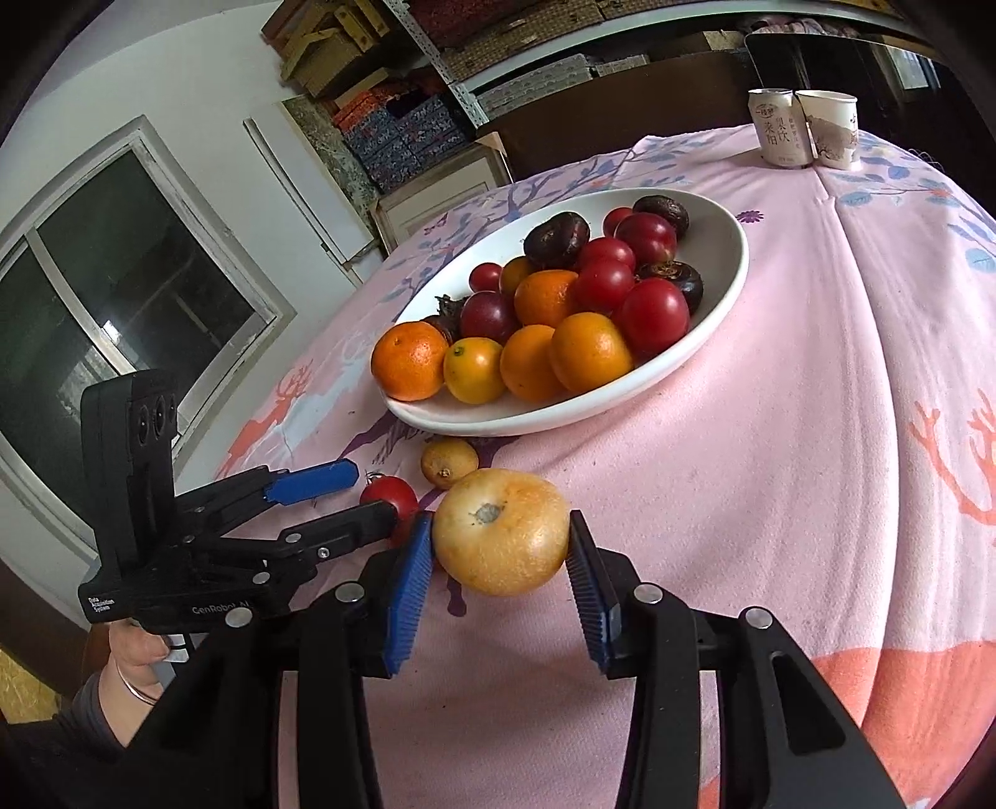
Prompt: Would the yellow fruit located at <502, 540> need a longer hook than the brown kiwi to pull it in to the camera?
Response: no

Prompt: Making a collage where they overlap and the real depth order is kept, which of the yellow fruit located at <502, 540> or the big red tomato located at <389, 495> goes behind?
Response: the big red tomato

